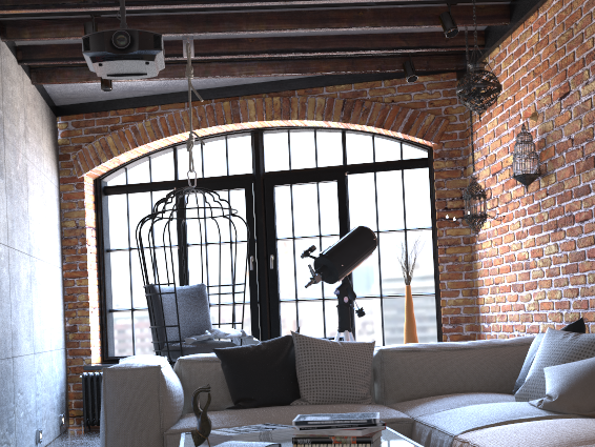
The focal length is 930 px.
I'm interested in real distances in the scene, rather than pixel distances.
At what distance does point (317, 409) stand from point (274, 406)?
34 cm

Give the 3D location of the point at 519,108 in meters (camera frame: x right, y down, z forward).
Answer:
(1.39, -0.71, 6.03)

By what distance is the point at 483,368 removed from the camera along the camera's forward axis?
4.84 m

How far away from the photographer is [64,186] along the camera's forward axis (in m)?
7.86

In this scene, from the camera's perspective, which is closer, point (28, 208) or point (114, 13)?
point (114, 13)

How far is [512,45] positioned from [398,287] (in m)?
39.2

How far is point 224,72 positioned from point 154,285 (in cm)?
184

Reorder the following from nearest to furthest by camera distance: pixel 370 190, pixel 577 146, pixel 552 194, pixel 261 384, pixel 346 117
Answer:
1. pixel 261 384
2. pixel 577 146
3. pixel 552 194
4. pixel 346 117
5. pixel 370 190

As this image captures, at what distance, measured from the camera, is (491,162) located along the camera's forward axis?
21.7ft

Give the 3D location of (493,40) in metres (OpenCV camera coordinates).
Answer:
(1.28, -1.20, 6.35)

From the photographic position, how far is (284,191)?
4594 cm

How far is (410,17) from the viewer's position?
596 cm

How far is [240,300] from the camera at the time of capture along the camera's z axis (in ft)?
149

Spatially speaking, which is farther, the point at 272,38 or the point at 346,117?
the point at 346,117

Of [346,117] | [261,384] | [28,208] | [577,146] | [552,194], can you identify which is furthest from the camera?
[346,117]

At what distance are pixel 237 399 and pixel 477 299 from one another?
2.94 metres

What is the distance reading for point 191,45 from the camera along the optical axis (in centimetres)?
632

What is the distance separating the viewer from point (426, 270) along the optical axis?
4481 centimetres

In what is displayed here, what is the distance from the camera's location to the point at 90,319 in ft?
25.3

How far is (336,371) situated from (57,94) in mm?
4048

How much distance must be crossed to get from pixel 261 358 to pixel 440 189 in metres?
3.05

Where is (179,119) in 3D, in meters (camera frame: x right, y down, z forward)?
(-0.97, -0.85, 7.65)

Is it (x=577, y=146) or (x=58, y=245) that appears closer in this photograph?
(x=577, y=146)
